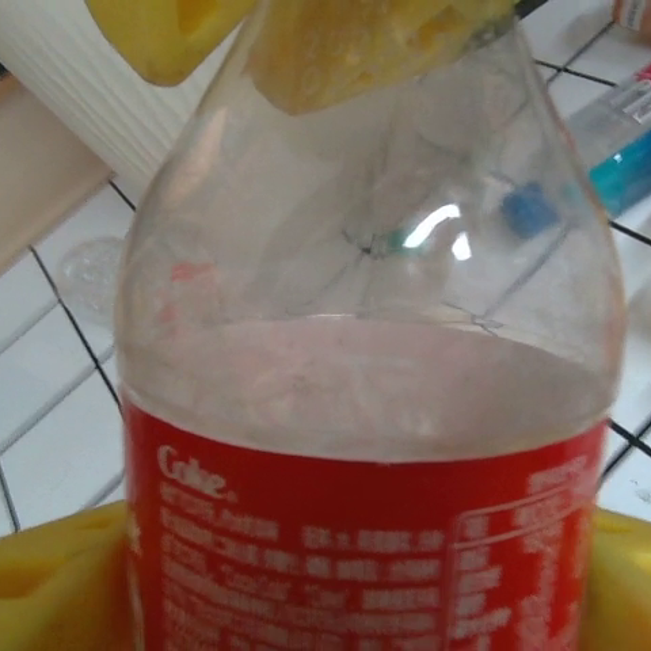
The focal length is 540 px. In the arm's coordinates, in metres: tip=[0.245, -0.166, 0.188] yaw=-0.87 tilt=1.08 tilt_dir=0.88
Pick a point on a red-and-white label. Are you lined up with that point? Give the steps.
Red-and-white label: pixel (266, 549)
Going straight down, the gripper lands at: (351, 523)
Offset right in the image ≈ 0.005 m (as if seen from straight overhead; perspective puts the point's pixel left of the landing spot)
Offset up in the image ≈ -0.012 m
Image right, in the arm's axes = (cos(yaw), sin(yaw)) = (cos(-0.87), sin(-0.87)) = (0.645, -0.764)
Image up, in the arm's axes = (-sin(yaw), cos(yaw)) = (0.764, 0.645)
Move = offset right × image right + offset up × image up = 0.005 × (0.645, -0.764) + (-0.012) × (0.764, 0.645) = (-0.006, -0.012) m
New position = tip + move = (0.245, -0.166) + (-0.006, -0.012) = (0.239, -0.178) m
Distance to move = √((-0.006)² + (-0.012)²) = 0.013 m
Lined up (within 0.02 m)? 0.013 < 0.02, so yes
